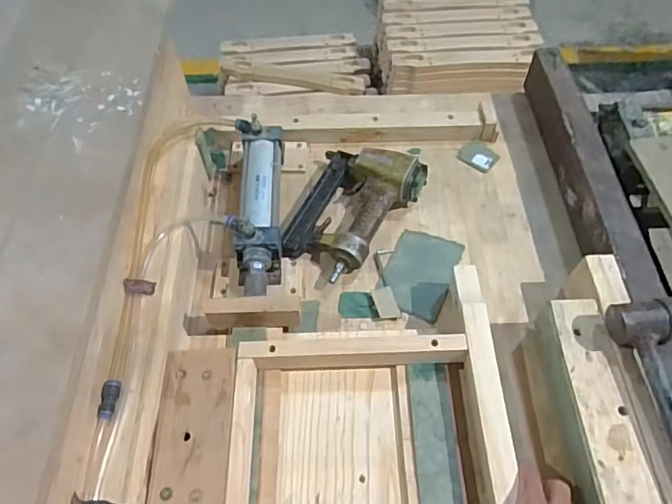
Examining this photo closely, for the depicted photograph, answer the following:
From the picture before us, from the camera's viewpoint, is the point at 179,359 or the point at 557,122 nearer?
the point at 179,359

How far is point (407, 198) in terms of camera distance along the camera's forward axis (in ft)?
2.498

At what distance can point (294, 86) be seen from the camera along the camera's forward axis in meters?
1.730

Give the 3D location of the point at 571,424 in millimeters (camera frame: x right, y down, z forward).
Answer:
(260, 191, 561)

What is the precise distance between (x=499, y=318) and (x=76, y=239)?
540 mm

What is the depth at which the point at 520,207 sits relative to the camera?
2.621 feet

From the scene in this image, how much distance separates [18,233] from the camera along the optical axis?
578 mm

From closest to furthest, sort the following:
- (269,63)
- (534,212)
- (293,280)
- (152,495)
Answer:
1. (152,495)
2. (293,280)
3. (534,212)
4. (269,63)

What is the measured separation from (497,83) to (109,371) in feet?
4.480

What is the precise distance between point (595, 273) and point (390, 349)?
10.94 inches

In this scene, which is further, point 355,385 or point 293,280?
point 293,280

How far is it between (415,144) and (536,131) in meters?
0.211

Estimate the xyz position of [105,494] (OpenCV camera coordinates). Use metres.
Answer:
(-0.227, 0.238, 0.500)

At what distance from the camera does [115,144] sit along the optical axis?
648 mm

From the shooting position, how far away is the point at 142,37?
0.767 metres

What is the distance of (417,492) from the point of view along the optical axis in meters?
0.555

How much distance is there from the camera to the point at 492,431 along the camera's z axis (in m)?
0.540

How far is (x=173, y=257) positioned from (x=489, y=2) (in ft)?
5.356

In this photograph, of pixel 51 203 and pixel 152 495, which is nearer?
pixel 152 495

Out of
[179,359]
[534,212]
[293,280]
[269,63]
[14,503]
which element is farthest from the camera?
[269,63]

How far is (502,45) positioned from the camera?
1635 mm

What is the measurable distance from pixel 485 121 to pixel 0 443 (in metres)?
0.783

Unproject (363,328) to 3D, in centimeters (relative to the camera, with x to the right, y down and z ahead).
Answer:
(3.7, 10.3, 68.5)
